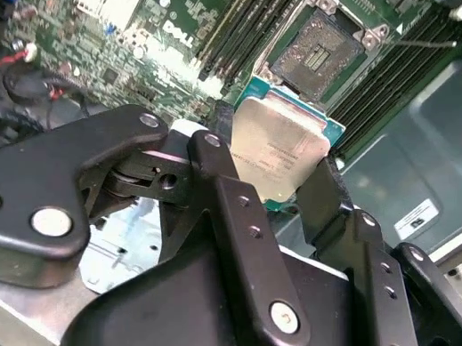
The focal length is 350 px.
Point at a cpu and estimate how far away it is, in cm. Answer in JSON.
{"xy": [281, 144], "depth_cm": 14.6}
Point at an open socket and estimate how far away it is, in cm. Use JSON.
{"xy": [319, 51], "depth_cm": 28.3}
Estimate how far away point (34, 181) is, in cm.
6.6
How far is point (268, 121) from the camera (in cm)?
14.0
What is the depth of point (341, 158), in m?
0.33
